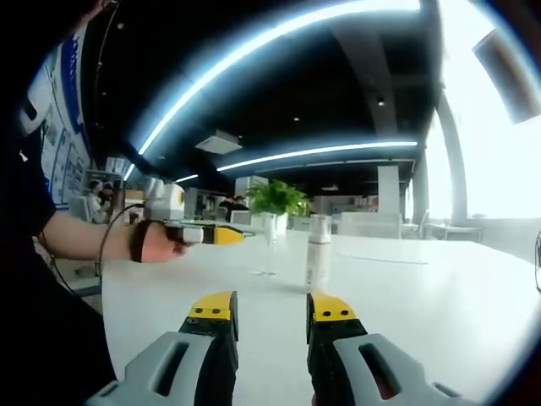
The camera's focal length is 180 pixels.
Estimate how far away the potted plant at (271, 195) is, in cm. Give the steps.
Real size ~ 24.3 cm
Edge pixels: (258, 183), (291, 214)
Size in pixels = sqrt((291 - 258)**2 + (214 - 183)**2) = 45 px
Depth = focal length * real size / size in pixels = 180 * 24.3 / 45 = 97.2 cm
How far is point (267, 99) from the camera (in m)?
2.516
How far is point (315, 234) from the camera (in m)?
0.258
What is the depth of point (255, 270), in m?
0.363
